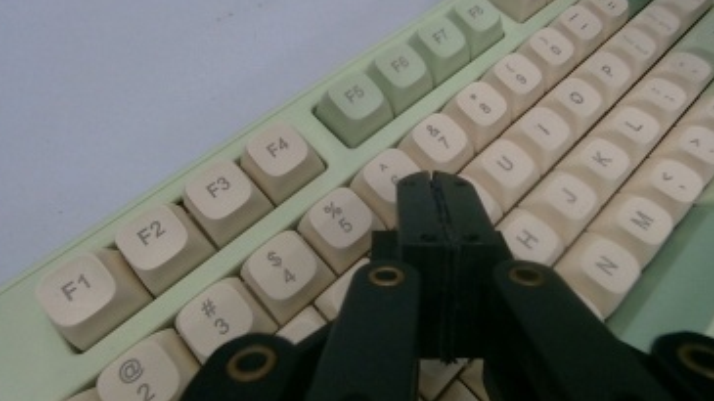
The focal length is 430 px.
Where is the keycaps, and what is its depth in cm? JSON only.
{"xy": [220, 200], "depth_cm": 11.0}
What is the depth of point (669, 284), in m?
0.111
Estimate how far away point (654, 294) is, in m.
0.109
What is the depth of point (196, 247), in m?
0.107
